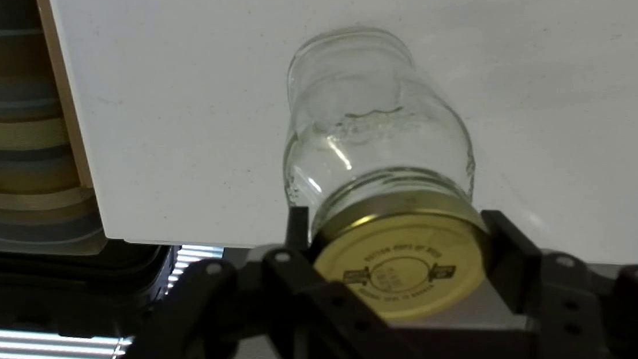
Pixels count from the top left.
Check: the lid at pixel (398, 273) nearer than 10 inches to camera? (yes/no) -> yes
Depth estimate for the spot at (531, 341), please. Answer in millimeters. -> about 90 millimeters
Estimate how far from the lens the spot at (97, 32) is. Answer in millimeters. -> about 270 millimeters
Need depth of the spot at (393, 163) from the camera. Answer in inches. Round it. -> about 6 inches
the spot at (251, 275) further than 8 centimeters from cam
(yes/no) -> yes
